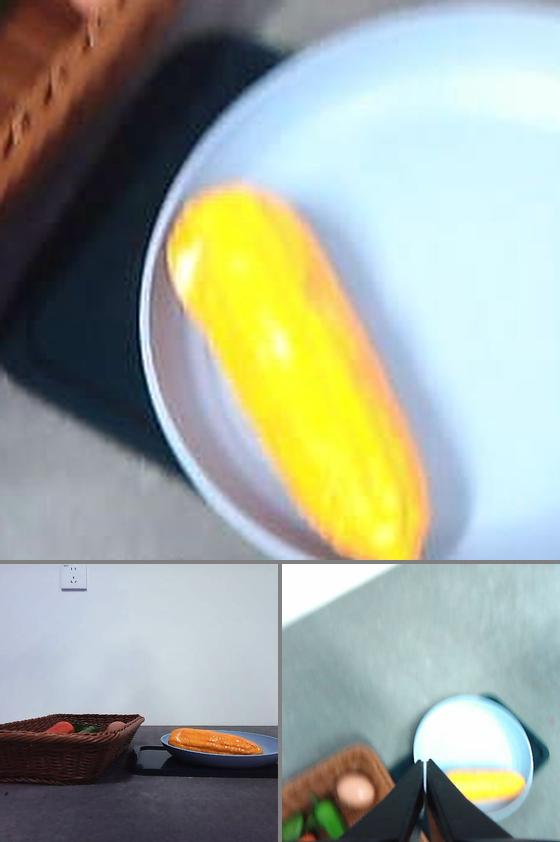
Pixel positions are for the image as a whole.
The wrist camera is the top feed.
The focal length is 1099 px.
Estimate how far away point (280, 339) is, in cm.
34.0
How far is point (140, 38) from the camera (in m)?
0.419
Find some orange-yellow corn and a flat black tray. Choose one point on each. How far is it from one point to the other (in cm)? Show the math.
Orange-yellow corn: at (297, 373), depth ~ 33.7 cm
Flat black tray: at (79, 329), depth ~ 40.8 cm
Offset in the image plane ~ 7.2 cm
Depth offset = 40.8 - 33.7 = 7.1 cm
Distance = sqrt(offset in the image plane**2 + depth offset**2) = sqrt(7.2**2 + 7.1**2) = 10.1 cm
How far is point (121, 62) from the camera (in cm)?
41.0
